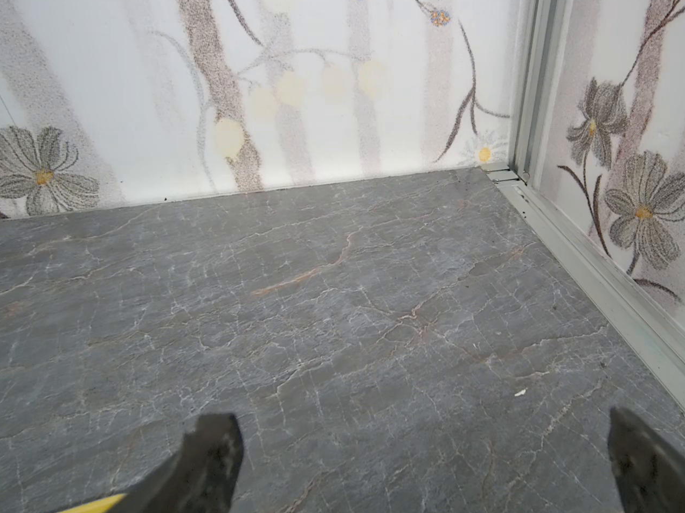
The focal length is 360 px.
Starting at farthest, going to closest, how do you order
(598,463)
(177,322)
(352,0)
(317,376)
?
1. (352,0)
2. (177,322)
3. (317,376)
4. (598,463)

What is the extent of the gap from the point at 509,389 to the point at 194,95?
0.444 m

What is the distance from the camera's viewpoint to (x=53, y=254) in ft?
1.362

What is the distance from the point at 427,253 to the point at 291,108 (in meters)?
0.257

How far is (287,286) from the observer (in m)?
0.333

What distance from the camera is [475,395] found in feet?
0.747

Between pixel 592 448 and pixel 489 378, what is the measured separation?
0.067m

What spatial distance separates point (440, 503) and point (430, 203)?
0.284 meters

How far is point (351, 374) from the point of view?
0.256 metres

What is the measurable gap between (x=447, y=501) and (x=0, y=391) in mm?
287

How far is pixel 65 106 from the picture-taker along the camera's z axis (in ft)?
1.525

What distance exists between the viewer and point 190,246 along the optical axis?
1.305ft

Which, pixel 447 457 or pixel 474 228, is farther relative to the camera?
pixel 474 228

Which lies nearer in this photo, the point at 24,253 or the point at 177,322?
the point at 177,322

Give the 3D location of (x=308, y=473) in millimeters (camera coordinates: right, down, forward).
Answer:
(-15, 109, 215)

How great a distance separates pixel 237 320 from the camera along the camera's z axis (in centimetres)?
31.1

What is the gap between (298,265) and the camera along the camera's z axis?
1.160ft

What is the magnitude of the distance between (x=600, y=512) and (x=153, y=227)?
0.439 meters

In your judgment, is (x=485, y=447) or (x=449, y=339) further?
(x=449, y=339)

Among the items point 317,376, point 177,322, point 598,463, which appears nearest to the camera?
point 598,463

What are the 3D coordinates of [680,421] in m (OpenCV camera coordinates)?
(0.201, 0.095, 0.189)

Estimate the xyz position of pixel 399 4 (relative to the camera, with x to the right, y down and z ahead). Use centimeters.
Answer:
(6.7, -28.0, 40.8)

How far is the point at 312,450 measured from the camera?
0.736ft
